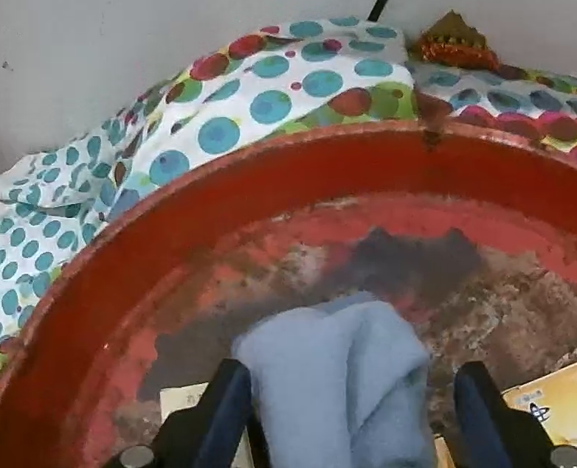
| distance camera to the point at (215, 309) | 7.8 inches |
| camera-to-point at (508, 211) distance | 8.3 inches |
| excess range of the point at (160, 76) relative to the point at (183, 337) | 9.3 inches |
